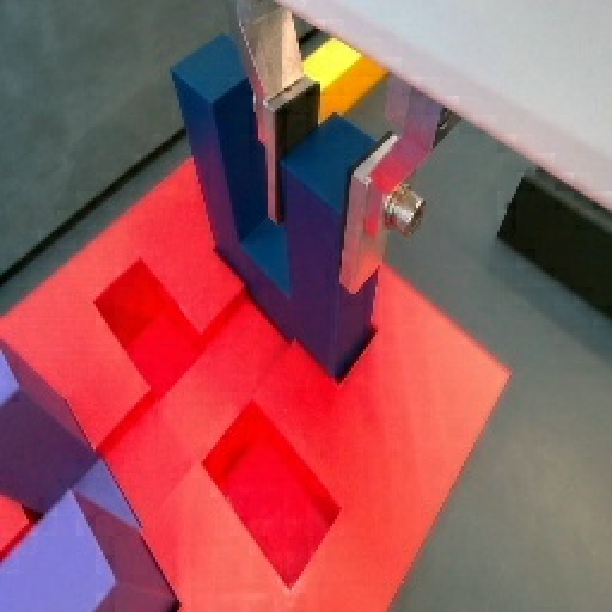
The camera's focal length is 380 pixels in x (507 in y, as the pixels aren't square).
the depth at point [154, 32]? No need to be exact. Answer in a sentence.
The camera sees point [154, 32] at a depth of 344 mm.
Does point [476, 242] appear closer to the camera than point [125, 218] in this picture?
no
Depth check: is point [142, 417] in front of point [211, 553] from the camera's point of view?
no
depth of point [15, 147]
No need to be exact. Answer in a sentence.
The scene depth at point [15, 147] is 296 mm.
